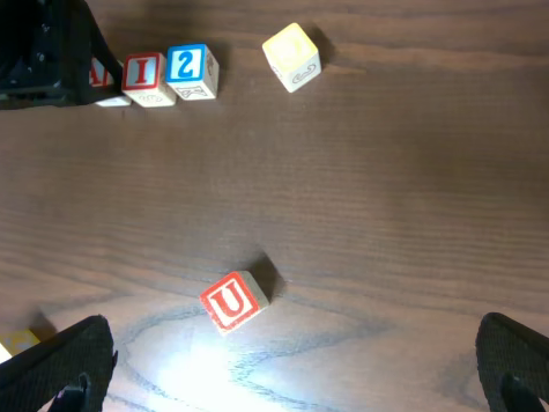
If the hand keeps moving straight where it points, how far until the fingertips are level with the pale block located at (6, 345)?
Options: 128 mm | 217 mm
128 mm
If the hand keeps moving straight where it points, how far until the fingertips are level with the white block located at (145, 87)?
Options: 44 mm | 213 mm | 126 mm | 74 mm
213 mm
Give me the in-plane correction for aiming the gripper at the white block located at (145, 87).
Options: left by 107 mm; down by 37 mm | left by 107 mm; up by 37 mm | right by 107 mm; down by 37 mm | right by 107 mm; up by 37 mm
left by 107 mm; up by 37 mm
In the image from the wrist camera, what shift lines the gripper up on the pale block located at (6, 345)?
Options: right by 204 mm; down by 131 mm | left by 204 mm; up by 131 mm | right by 204 mm; up by 131 mm | left by 204 mm; down by 131 mm
left by 204 mm; down by 131 mm
